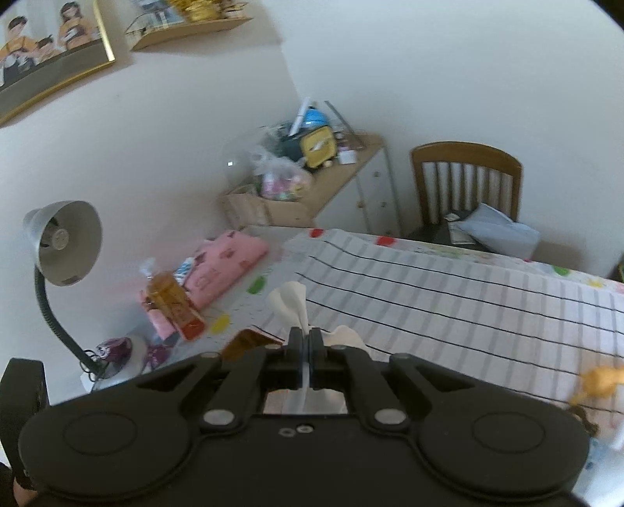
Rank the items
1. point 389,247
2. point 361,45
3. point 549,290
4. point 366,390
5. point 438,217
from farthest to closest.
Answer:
1. point 438,217
2. point 361,45
3. point 389,247
4. point 549,290
5. point 366,390

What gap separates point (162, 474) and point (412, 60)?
117.2 centimetres

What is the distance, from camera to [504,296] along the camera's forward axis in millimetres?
400

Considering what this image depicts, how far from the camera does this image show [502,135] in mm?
803

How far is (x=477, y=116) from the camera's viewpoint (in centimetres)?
81.7

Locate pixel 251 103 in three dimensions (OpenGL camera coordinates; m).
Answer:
(-0.212, 0.614, -0.956)

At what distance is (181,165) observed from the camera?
798 millimetres

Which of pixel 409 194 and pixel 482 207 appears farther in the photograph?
pixel 409 194

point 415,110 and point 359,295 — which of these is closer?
point 359,295

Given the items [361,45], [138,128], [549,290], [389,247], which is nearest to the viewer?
[549,290]

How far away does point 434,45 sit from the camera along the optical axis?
722 millimetres

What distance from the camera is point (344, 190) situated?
891 millimetres

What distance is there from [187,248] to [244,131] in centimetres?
47.0

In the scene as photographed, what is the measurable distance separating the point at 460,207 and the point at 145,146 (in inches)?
44.72

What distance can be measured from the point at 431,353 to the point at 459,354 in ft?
0.140

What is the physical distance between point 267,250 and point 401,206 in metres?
0.796

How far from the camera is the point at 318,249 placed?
2.032 ft

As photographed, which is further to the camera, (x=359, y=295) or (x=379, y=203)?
(x=379, y=203)

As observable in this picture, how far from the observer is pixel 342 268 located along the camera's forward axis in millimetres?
589

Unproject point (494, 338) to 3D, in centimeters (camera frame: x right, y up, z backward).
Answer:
(27.7, -10.7, -35.6)

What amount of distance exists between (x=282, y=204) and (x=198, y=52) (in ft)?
2.070

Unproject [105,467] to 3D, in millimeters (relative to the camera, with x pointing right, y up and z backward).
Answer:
(-37, -36, -33)

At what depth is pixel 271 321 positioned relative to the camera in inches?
21.06
